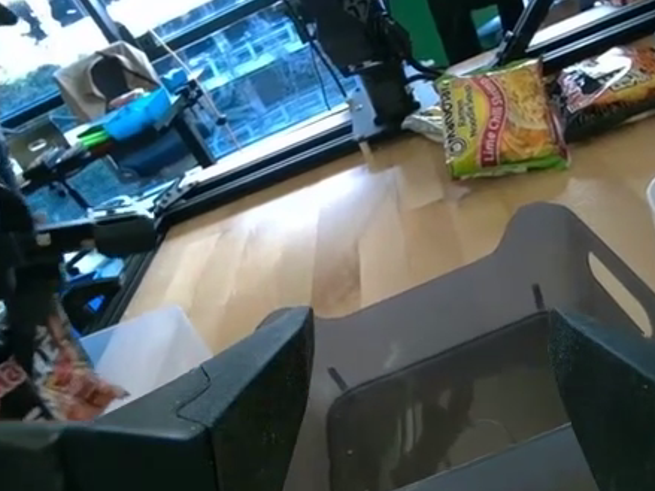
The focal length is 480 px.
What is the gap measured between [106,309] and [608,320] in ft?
1.694

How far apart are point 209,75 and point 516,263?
3393 mm

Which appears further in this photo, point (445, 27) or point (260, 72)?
point (260, 72)

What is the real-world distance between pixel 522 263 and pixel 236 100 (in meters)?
3.389

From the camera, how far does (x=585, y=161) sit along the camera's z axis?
0.410 m

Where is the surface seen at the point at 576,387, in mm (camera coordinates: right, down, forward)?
(48, 27, 88)

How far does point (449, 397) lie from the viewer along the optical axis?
29.4 cm

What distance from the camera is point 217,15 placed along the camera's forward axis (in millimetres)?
3168

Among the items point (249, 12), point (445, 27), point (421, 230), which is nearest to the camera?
point (421, 230)

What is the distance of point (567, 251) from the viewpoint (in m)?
0.264

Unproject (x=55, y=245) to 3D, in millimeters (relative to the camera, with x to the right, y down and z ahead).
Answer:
(-153, 0, 294)

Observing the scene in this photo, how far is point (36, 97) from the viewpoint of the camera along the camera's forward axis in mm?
3360

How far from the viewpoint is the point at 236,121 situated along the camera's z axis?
3.488m

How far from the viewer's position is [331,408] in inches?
12.89

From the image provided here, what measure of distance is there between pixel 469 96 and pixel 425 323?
262 millimetres

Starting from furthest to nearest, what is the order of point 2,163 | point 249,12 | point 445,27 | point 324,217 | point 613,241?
point 249,12 > point 445,27 > point 324,217 > point 613,241 > point 2,163

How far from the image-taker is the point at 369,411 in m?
0.314

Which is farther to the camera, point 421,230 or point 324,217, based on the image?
point 324,217

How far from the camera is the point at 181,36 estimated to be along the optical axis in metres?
3.234

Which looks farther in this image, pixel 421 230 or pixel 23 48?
pixel 23 48

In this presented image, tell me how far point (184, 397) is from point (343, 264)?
39.2 centimetres

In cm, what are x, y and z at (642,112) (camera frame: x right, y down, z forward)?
(28.9, -12.2, 40.9)

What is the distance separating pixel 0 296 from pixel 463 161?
360 millimetres
